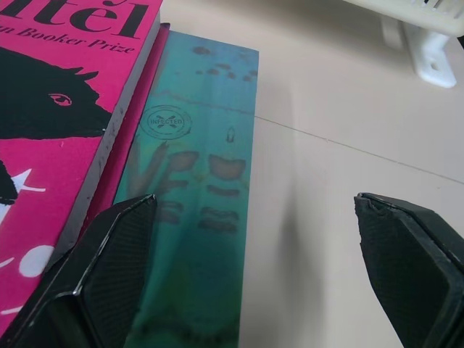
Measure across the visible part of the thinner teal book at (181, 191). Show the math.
Physical size: about 5.4 cm
Edges: (118, 187), (248, 196)
Size in the image = sqrt((248 - 118)^2 + (196 - 187)^2) = 130 px
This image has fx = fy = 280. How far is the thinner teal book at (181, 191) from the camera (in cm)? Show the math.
Distance from the camera = focal length * physical size / size in the image = 280 * 5.4 / 130 = 11.6 cm
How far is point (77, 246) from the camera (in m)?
0.07
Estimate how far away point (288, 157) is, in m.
0.19
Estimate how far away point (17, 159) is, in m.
0.08
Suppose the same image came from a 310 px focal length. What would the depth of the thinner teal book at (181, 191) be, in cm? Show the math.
Distance from the camera = focal length * physical size / size in the image = 310 * 5.4 / 130 = 12.9 cm
